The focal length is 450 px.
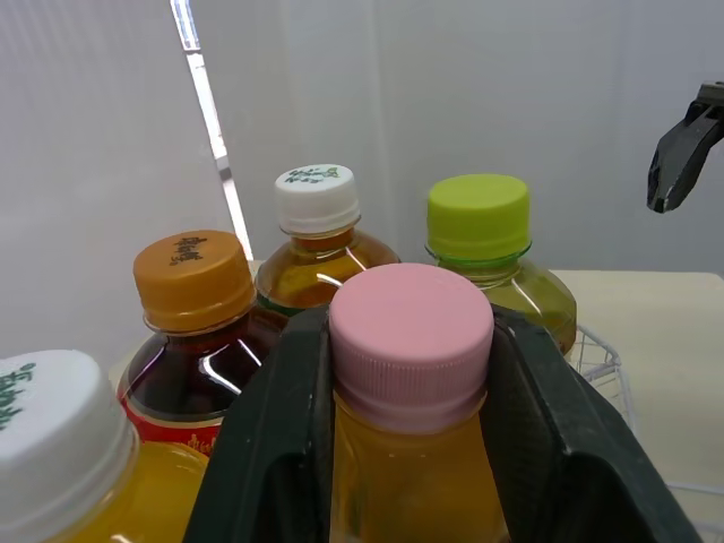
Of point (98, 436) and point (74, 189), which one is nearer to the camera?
point (98, 436)

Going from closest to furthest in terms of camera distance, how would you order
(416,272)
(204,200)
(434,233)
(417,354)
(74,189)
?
(417,354), (416,272), (434,233), (74,189), (204,200)

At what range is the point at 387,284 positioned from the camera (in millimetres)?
92

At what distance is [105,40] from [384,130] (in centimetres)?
45.6

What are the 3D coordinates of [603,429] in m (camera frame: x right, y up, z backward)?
(0.032, -0.021, -0.060)

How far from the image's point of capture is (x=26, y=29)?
1.784 ft

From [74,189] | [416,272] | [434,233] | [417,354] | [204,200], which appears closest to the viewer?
[417,354]

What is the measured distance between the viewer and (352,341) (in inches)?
3.01

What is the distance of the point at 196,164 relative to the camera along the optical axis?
79.2cm

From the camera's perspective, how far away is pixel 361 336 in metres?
0.077

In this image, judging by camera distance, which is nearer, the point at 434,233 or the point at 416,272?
the point at 416,272

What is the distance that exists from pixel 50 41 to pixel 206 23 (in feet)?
0.995

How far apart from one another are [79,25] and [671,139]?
70.9 centimetres

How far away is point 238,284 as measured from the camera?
0.123m

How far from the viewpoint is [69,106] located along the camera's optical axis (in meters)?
0.598

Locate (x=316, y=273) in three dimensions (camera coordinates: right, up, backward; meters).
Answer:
(-0.017, -0.001, -0.160)

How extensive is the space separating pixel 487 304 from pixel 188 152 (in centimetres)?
79.9

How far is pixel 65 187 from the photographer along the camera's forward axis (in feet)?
1.988

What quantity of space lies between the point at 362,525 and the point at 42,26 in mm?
711

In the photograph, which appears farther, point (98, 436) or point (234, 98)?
point (234, 98)

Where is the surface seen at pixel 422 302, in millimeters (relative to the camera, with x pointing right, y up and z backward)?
(11, -6, -86)

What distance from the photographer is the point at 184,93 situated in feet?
2.505
